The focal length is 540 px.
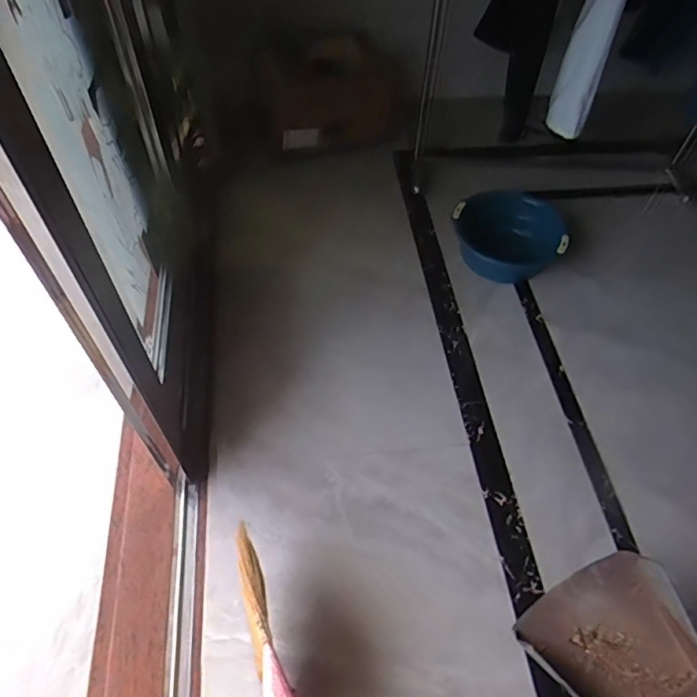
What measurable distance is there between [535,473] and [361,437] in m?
0.437

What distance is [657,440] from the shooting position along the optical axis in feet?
4.510

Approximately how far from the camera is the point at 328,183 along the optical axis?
1.746 m

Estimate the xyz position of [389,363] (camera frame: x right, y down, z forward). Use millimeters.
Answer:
(112, 43, 1495)

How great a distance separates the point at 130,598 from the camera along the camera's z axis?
3.739ft

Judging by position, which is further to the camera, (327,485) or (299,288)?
(299,288)

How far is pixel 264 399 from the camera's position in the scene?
147.9 cm

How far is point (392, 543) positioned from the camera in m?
1.206

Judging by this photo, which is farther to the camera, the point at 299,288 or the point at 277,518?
the point at 299,288

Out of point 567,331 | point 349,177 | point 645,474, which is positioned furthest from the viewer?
point 349,177

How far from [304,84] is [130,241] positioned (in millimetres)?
1150

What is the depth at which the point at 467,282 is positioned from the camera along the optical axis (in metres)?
1.636

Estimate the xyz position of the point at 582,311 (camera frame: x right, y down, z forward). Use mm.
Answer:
(666, -104, 1536)

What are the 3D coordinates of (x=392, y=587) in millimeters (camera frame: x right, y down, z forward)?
(94, 515, 1162)

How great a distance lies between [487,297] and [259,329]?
680 millimetres

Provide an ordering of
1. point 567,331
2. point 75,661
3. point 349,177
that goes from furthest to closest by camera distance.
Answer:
point 349,177 → point 567,331 → point 75,661

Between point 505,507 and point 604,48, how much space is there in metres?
1.231

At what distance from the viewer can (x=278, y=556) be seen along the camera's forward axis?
1165 millimetres

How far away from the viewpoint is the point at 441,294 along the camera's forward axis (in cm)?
161.5

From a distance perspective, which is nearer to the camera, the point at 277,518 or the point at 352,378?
the point at 277,518

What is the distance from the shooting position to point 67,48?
2.506 ft

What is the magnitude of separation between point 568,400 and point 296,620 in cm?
86.3

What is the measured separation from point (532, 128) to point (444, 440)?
3.748 feet
